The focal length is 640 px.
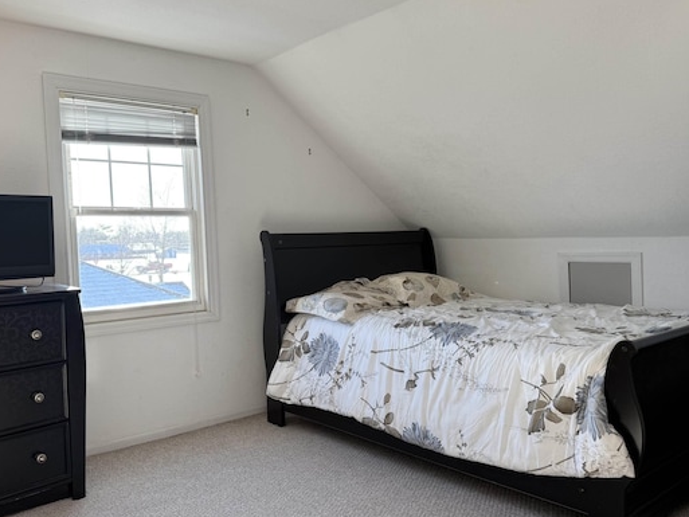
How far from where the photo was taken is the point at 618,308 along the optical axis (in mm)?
3532

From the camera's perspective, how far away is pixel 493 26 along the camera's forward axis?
116 inches

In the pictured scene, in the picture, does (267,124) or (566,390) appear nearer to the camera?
(566,390)

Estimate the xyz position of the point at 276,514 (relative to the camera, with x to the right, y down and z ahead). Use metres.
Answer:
(-0.29, 1.07, 2.66)

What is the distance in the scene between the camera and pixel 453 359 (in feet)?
9.53

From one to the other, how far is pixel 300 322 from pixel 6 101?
6.40 ft

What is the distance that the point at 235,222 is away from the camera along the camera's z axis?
4028mm

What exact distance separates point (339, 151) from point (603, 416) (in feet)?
8.96

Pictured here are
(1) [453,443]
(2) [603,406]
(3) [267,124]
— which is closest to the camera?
(2) [603,406]

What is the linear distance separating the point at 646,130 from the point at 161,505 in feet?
9.13

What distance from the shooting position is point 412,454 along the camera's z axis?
308 cm

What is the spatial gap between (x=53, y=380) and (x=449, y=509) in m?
1.80

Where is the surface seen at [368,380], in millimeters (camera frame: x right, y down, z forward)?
(123, 625, 3278)

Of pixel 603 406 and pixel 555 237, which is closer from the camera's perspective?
pixel 603 406

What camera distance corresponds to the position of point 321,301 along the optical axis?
12.1 ft

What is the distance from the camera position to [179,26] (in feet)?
10.9

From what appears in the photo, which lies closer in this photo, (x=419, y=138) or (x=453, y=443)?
(x=453, y=443)

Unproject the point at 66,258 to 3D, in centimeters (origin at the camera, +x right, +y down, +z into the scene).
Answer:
(-147, 0, 335)

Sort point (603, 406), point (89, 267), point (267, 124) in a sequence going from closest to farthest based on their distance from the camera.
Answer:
point (603, 406)
point (89, 267)
point (267, 124)

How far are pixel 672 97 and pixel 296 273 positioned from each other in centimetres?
224

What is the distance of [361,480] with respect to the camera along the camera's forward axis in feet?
9.94

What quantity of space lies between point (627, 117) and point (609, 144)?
0.68 feet

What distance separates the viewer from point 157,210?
373 centimetres
